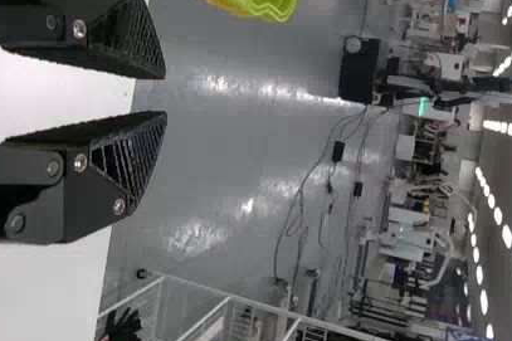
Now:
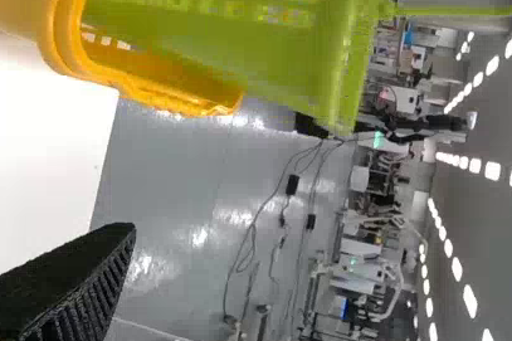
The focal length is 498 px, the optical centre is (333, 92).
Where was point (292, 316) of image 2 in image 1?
[342, 282]
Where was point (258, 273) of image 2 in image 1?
[307, 239]
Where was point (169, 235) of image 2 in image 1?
[218, 199]
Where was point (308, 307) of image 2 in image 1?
[358, 273]
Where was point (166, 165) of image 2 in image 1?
[211, 129]
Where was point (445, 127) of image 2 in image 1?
[494, 88]
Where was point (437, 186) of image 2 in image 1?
[484, 155]
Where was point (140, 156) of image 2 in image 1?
[184, 119]
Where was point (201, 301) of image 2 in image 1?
[252, 264]
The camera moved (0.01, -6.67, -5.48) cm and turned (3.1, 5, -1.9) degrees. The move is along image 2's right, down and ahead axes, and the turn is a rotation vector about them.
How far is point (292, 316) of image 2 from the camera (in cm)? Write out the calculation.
Same point in image 1: (342, 282)
Lens distortion: small
Without the rotation = (342, 282) rotated by (-3.1, -5, 1.9) degrees = (291, 314)
Parallax in y = 314 - 316 = -2 px, too small to triangulate
Depth by eye: about 614.7 cm
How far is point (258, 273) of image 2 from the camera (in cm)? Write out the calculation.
Same point in image 1: (307, 239)
Lens distortion: small
Without the rotation = (307, 239) rotated by (-3.1, -5, 1.9) degrees = (257, 269)
Parallax in y = 269 - 273 = -4 px, too small to triangulate
Depth by eye: about 421.0 cm
